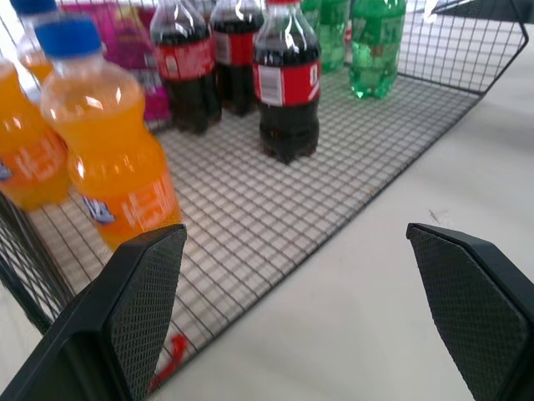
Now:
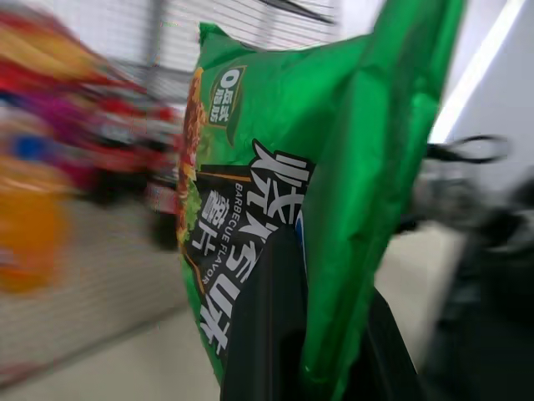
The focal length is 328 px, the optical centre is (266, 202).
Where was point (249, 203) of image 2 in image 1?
moved
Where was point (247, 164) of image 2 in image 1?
moved
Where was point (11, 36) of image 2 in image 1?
out of view
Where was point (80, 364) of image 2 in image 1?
[221, 339]
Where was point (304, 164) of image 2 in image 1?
moved
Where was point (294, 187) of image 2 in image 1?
moved
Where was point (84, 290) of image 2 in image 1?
[190, 240]
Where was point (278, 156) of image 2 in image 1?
moved
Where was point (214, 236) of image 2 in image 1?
moved
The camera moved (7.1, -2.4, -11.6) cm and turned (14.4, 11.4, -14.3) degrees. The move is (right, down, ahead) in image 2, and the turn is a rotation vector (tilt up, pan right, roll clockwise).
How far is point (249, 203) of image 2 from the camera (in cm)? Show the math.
Match in image 1: it moved, so can't triangulate
Depth by eye ≈ 11.2 cm
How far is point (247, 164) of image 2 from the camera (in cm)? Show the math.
Match in image 1: it moved, so can't triangulate
Depth by eye ≈ 11.2 cm
